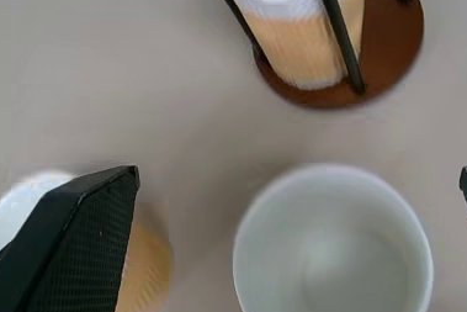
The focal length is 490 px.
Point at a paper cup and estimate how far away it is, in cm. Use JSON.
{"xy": [334, 266], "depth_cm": 26.0}
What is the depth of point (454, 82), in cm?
27.2
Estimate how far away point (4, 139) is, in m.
0.365
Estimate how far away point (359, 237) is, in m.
0.261
